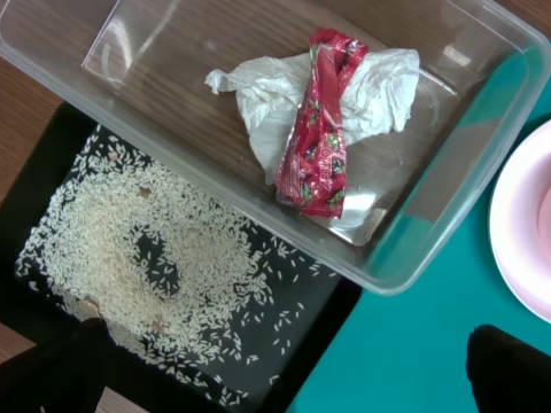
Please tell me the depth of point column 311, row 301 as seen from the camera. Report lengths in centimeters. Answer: 32.1 cm
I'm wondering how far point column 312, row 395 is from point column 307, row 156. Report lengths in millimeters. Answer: 210 mm
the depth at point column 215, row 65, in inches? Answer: 12.5 in
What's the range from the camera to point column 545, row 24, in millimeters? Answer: 305 mm
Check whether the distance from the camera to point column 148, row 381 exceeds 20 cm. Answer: Yes
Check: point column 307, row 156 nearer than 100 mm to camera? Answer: No
